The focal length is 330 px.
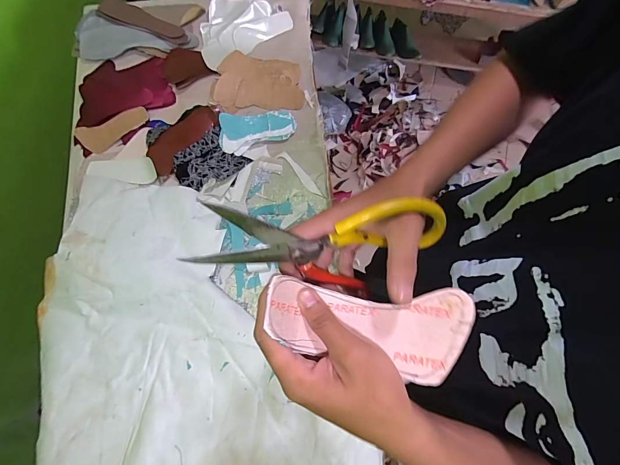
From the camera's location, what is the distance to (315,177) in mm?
757

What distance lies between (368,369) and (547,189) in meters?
0.179

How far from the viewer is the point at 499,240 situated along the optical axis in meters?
0.283

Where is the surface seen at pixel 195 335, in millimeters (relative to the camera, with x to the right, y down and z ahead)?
(-228, 206, 656)

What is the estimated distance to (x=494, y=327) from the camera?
0.278 m

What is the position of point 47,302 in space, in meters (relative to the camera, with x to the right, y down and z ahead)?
(-0.541, 0.144, 0.677)

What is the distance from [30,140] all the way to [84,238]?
2.325 feet

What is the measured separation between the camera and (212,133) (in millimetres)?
766

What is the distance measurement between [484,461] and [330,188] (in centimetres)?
57.3

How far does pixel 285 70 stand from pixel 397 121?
39.30 inches

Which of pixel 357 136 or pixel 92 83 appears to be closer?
pixel 92 83

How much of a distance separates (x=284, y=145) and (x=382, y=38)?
3.355 ft

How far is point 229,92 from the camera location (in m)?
0.796

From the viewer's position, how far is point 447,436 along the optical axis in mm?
243

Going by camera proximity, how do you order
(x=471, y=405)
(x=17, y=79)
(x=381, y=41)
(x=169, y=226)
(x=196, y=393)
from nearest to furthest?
(x=471, y=405) < (x=196, y=393) < (x=169, y=226) < (x=17, y=79) < (x=381, y=41)

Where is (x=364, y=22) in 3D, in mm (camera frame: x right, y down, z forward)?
(241, -920, 1443)

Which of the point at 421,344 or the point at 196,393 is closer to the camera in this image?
the point at 421,344

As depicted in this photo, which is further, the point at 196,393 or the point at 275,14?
the point at 275,14

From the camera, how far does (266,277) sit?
69.4 cm

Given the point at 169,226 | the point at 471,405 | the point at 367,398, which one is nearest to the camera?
the point at 367,398

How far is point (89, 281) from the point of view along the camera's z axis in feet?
2.206

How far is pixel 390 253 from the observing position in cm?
24.0

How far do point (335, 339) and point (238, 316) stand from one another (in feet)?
1.495
